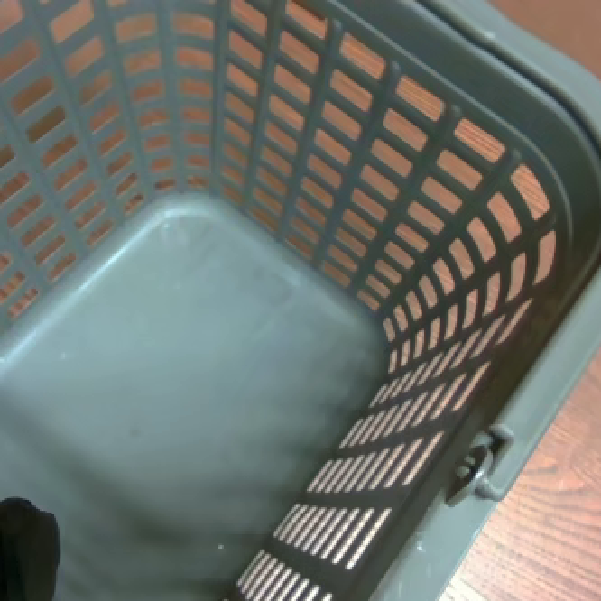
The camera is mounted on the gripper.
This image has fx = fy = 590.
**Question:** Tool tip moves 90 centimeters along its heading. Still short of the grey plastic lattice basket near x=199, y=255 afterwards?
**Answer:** No.

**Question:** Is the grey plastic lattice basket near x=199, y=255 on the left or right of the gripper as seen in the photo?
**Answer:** left

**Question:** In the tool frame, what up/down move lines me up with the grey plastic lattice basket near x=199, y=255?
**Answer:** Down by 8.3 centimeters.

